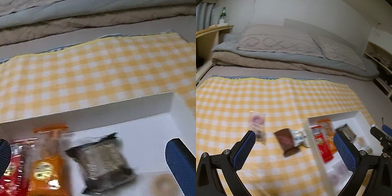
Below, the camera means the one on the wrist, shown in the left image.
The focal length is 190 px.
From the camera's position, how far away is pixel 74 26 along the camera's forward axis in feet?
2.142

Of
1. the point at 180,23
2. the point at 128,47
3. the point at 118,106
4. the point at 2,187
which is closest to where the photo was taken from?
the point at 2,187

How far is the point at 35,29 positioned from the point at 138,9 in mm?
404

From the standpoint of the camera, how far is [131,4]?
2.095 feet

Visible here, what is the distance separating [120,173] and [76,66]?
0.963 ft

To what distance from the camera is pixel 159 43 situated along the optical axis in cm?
49.7

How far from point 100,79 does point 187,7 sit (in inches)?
22.98

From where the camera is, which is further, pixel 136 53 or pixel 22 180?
pixel 136 53

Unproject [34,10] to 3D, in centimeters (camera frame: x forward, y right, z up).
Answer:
(61.8, -23.8, 33.0)

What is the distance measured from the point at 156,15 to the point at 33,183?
0.706 m

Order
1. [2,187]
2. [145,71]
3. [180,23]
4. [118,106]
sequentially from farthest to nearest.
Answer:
[180,23] > [145,71] > [118,106] > [2,187]

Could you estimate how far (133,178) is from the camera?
0.249 meters

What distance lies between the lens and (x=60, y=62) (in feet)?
1.530

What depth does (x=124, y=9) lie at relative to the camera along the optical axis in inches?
25.70

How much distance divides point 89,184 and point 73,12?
0.596 m

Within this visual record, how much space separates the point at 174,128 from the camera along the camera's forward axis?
306mm

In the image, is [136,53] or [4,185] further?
[136,53]

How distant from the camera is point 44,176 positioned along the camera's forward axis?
0.230 metres

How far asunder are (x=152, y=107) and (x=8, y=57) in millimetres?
494

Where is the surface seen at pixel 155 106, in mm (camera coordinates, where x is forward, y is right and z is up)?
(317, 102, -16)

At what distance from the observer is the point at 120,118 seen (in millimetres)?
319

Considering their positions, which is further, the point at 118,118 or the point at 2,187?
the point at 118,118

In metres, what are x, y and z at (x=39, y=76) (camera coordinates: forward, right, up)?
(0.434, -0.143, 0.053)
